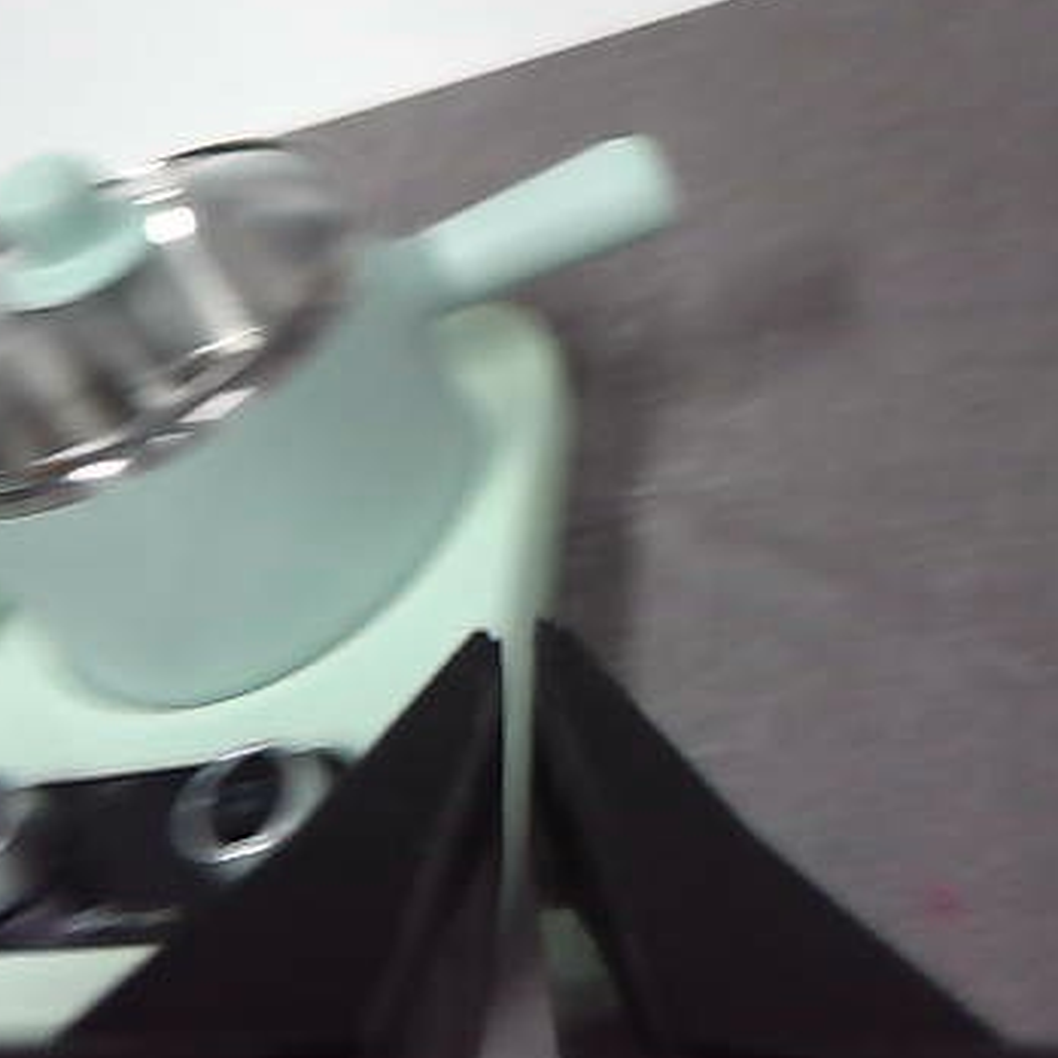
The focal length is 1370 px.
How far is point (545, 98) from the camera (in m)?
0.74
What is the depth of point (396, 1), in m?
0.78
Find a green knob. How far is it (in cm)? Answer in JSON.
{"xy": [71, 235], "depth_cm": 37.3}
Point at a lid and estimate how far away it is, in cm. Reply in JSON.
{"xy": [153, 296], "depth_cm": 39.6}
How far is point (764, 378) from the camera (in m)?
0.49
